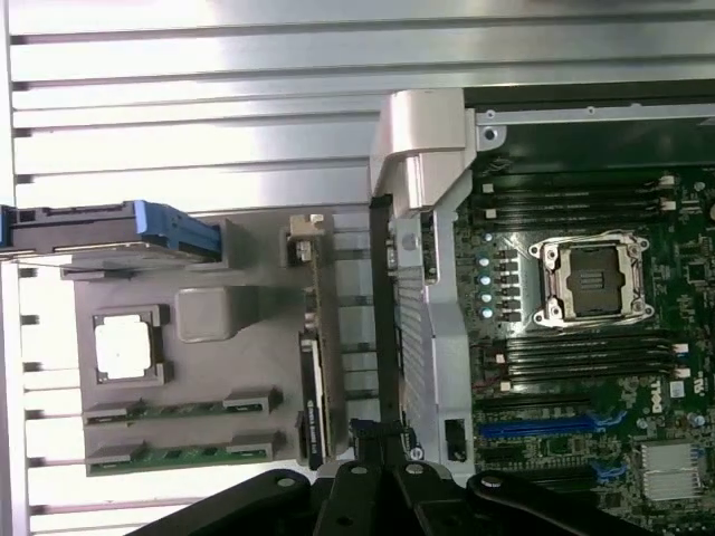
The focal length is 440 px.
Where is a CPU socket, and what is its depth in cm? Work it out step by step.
Location: (592, 273)
Opposite edges: (587, 235), (595, 325)
Size in the image = √((595 - 587)² + (325 - 235)²) = 90 px
Physical size ≈ 7.4 cm
Distance from the camera = focal length · physical size / size in the image = 440 · 7.4 / 90 = 36.2 cm
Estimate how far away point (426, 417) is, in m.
0.237
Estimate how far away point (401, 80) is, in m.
0.383
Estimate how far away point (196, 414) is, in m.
0.355
